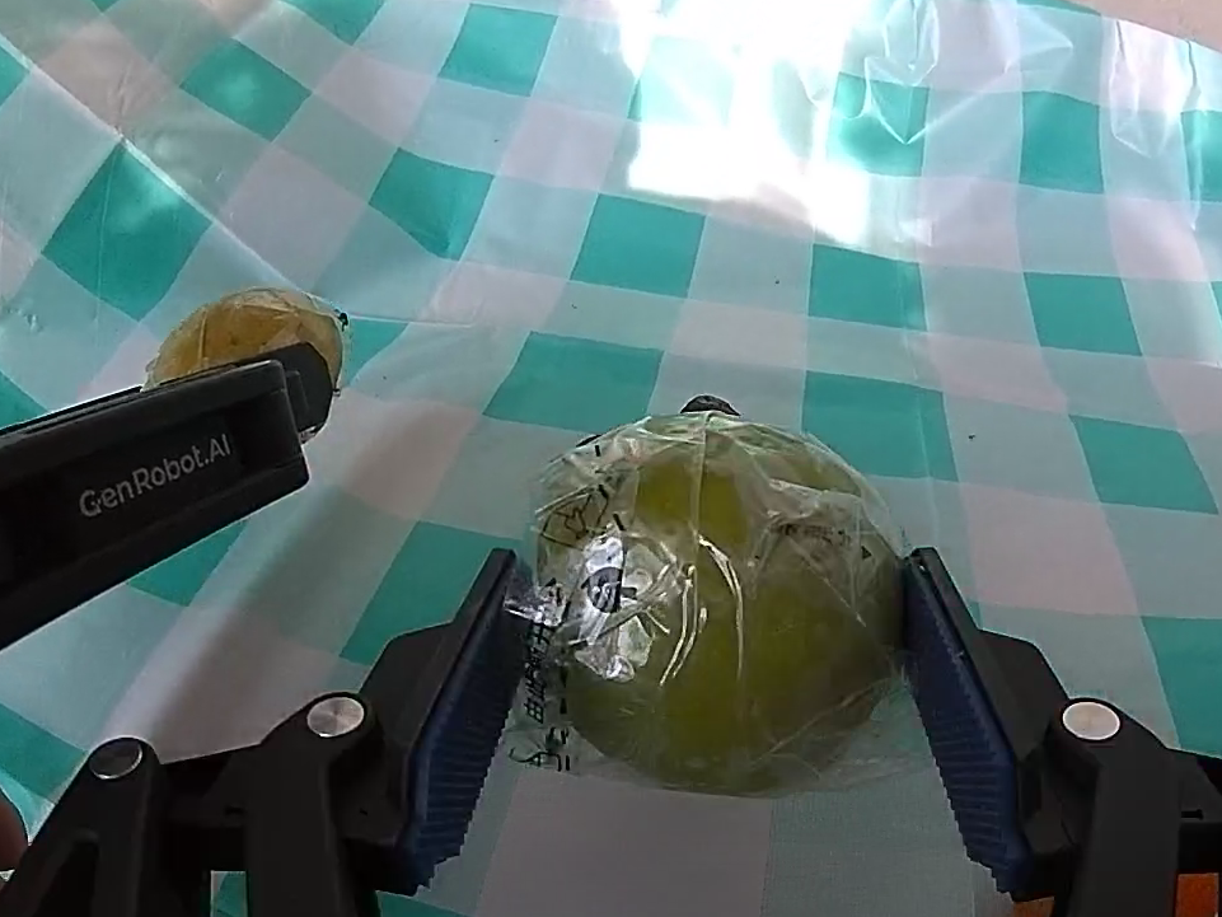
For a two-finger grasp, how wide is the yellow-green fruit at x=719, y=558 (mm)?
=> 45 millimeters.
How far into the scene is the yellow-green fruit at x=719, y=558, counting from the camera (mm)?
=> 95 millimeters.
